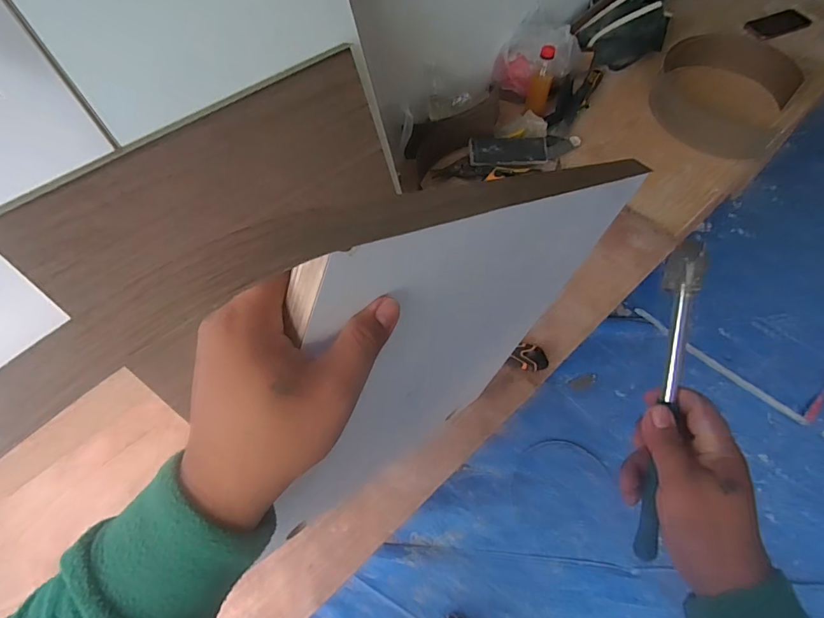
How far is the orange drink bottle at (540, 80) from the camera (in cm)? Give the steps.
Edge pixels: (551, 44), (532, 112)
Physical size ≈ 16.2 cm
Size in the image = sqrt((551 - 532)^2 + (112 - 44)^2) = 71 px
Focal length ≈ 450 px
Depth = focal length * physical size / size in the image = 450 * 16.2 / 71 = 102.7 cm
